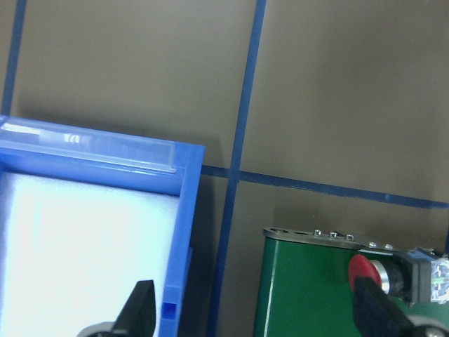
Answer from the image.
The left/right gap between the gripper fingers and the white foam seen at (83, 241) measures 0.148 meters left.
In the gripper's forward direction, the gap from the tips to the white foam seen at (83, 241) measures 0.142 meters.
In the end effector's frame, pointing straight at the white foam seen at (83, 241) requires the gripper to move down.
